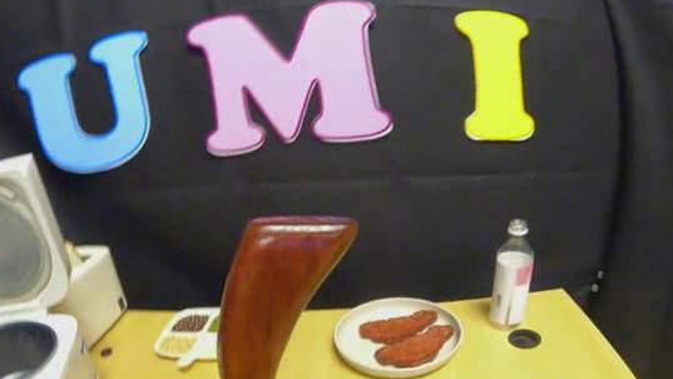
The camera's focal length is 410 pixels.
i need the depth for the spot at pixel <10, 260>
(in millimetres) No need to be exact.
387 mm
Tell me how far into the scene the spot at pixel <539, 166> sits, measured from the camera. (in millimetres) No need to be exact.
794 mm
Let me know the depth of the wooden spoon at <270, 323>. (in millimetres) No need to be exact.
97 mm
Which is the more faraway one, the spot at pixel <60, 279> or the spot at pixel <335, 319>?
The spot at pixel <335, 319>
Work out how far the wooden spoon at <270, 323> is from the spot at pixel <60, 279>. (in millimetres) No need to be exact.
468 mm
